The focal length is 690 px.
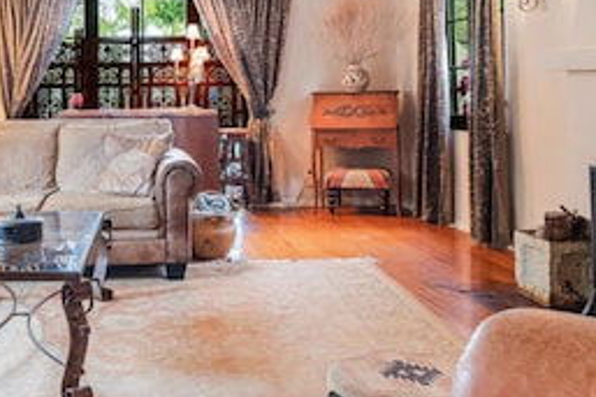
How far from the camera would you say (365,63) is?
6667mm

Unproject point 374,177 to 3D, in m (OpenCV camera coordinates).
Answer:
(0.60, -0.20, 6.21)

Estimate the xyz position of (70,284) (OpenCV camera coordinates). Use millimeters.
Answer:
(-788, 301, 2333)

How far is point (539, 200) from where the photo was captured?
4.78 metres

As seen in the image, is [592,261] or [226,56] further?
[226,56]

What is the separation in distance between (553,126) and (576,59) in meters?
0.92

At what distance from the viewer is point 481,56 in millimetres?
5006

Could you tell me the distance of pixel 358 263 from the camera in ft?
14.7

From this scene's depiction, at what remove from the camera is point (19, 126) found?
14.3 ft

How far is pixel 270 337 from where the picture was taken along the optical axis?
3143mm

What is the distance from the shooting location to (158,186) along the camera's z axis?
13.0 ft

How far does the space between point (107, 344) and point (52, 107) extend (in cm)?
402

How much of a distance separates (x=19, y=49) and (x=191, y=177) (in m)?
3.02

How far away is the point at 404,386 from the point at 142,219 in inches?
90.1

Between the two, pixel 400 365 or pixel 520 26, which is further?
pixel 520 26

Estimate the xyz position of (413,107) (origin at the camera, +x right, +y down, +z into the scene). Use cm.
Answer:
(98, -83, 645)

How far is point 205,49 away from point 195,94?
43 centimetres

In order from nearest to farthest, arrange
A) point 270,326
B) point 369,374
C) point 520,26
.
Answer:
point 369,374 < point 270,326 < point 520,26

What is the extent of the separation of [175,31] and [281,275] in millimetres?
3263

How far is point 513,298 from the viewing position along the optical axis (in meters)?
3.99

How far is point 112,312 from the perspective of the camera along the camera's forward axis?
3.35 m

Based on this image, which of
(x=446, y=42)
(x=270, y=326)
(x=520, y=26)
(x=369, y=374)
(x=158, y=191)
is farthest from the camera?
(x=446, y=42)

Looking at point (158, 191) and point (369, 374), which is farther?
point (158, 191)
